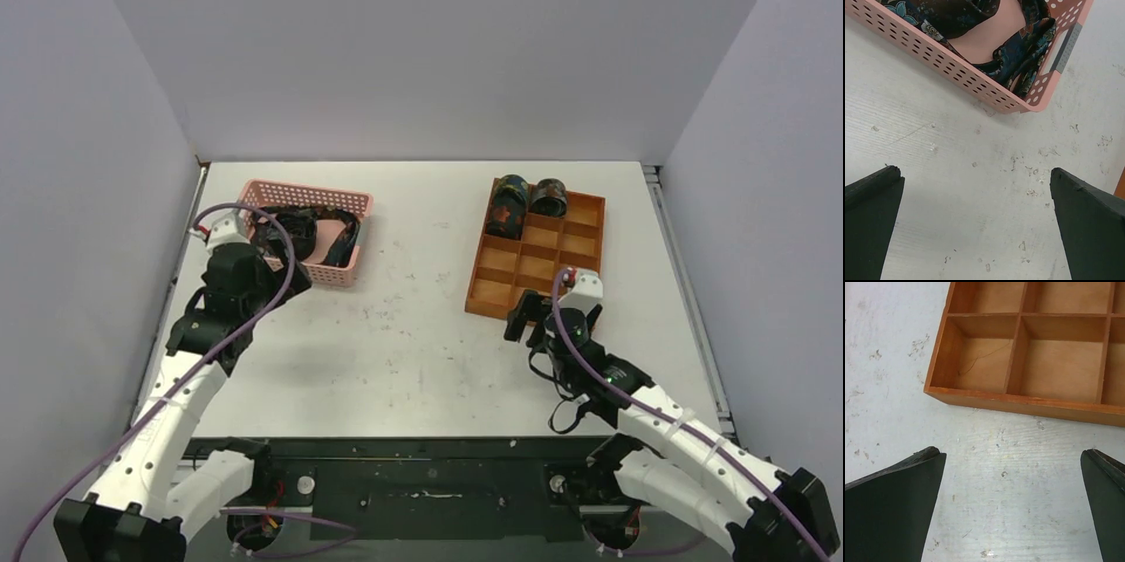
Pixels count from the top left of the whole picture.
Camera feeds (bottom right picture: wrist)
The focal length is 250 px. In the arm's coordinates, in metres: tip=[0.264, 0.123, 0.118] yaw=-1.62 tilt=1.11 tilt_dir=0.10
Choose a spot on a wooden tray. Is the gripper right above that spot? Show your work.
Wooden tray: at (1062, 407)
Where the gripper would land: (1044, 463)
Offset right in the picture ≈ 0.024 m
Offset up in the picture ≈ 0.044 m
Picture right, in the arm's axes = (cos(yaw), sin(yaw)) = (cos(-1.62), sin(-1.62)) = (-0.049, -0.999)
Picture up, in the arm's axes = (-sin(yaw), cos(yaw)) = (0.999, -0.049)
Move = offset right × picture right + offset up × picture up = 0.024 × (-0.049, -0.999) + 0.044 × (0.999, -0.049) = (0.043, -0.026) m
Target = tip + move = (0.264, 0.123) + (0.043, -0.026) = (0.307, 0.097) m
Length of the move = √(0.043² + (-0.026)²) = 0.050 m
Lined up (within 0.02 m)? 0.050 ≥ 0.02, so no
